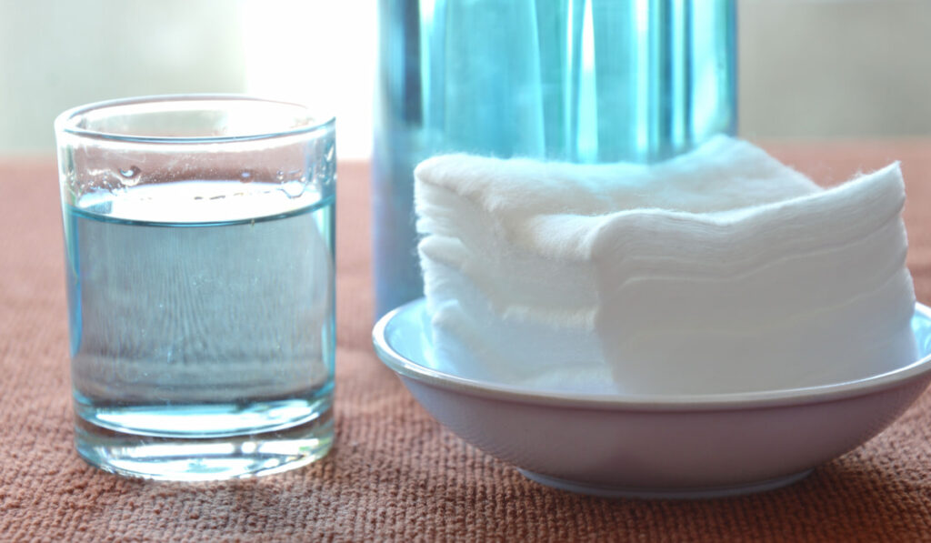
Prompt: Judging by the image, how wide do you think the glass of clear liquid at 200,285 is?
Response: 42 millimeters.

